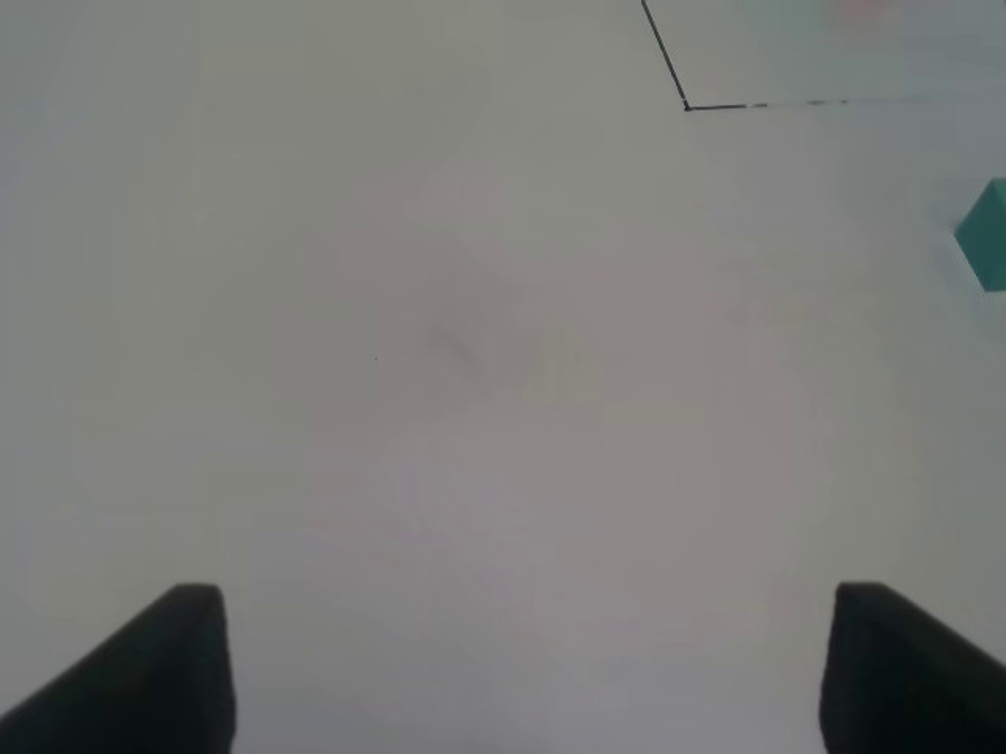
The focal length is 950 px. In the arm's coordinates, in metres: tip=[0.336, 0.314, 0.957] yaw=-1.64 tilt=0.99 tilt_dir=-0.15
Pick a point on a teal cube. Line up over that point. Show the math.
Teal cube: pixel (983, 228)
Going straight down, the gripper lands: below the image
Error right in the image ≈ 0.251 m
Error up in the image ≈ 0.273 m
Image right, in the arm's axes = (cos(yaw), sin(yaw)) = (cos(-1.64), sin(-1.64)) = (-0.069, -0.998)
Image up, in the arm's axes = (-sin(yaw), cos(yaw)) = (0.998, -0.069)
Move = error right · image right + error up · image up = 0.251 · (-0.069, -0.998) + 0.273 · (0.998, -0.069) = (0.255, -0.269) m
New position = tip + move = (0.336, 0.314) + (0.255, -0.269) = (0.591, 0.045) m
Length of the move = √(0.255² + (-0.269)²) = 0.371 m
Already lined up (within 0.02 m)? 0.371 ≥ 0.02, so no
